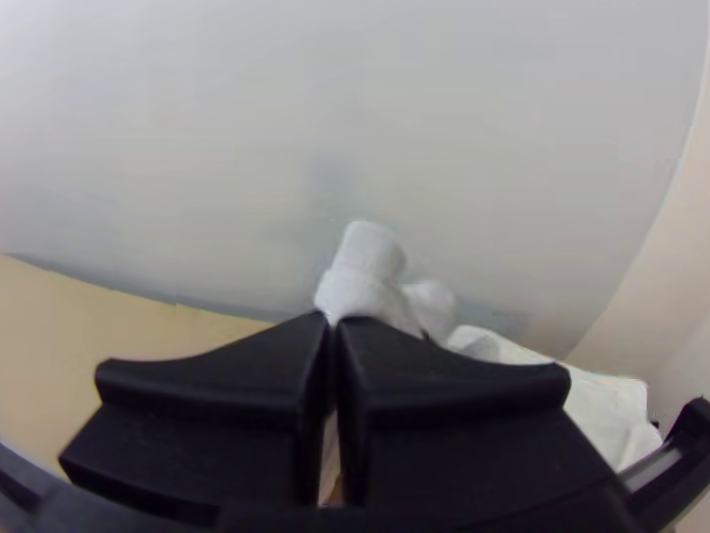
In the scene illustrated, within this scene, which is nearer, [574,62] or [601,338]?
[574,62]

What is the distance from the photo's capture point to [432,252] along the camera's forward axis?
1.650 ft

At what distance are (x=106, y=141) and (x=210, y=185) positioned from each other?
176mm

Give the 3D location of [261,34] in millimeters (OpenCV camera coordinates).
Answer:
(-100, -251, 295)

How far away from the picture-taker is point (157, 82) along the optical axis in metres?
0.32

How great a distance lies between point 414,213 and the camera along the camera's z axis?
45.9cm

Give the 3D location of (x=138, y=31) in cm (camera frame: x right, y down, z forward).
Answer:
(-25.7, -27.3, 26.7)

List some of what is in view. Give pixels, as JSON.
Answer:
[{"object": "cloth", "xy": [370, 276]}]

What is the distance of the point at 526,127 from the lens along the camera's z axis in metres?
0.38

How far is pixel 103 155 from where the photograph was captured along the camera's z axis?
368mm

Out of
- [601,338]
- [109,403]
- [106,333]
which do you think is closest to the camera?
[109,403]

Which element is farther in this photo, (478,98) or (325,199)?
(325,199)

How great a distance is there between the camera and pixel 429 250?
501mm

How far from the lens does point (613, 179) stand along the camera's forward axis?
1.427 ft

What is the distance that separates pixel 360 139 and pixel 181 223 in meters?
0.28

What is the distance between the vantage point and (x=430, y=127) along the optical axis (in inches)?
15.00

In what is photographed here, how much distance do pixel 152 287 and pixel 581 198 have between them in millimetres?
749

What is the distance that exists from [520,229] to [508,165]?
0.12 metres
